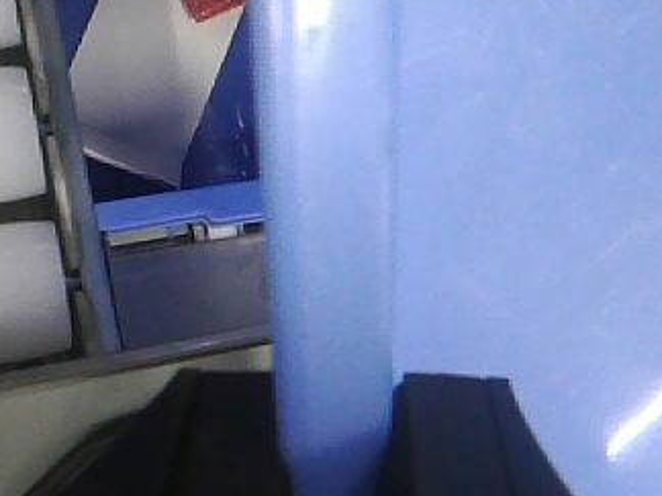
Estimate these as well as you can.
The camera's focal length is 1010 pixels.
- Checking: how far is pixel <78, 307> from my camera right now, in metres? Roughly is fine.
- Approx. 0.24 m
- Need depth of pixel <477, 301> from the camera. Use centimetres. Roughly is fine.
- Approx. 16 cm
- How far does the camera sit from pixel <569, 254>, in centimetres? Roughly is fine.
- Approx. 17 cm
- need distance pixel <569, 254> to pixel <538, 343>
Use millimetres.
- Approx. 17 mm
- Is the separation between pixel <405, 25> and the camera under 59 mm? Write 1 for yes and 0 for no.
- 0
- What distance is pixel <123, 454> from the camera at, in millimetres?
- Approx. 95 mm
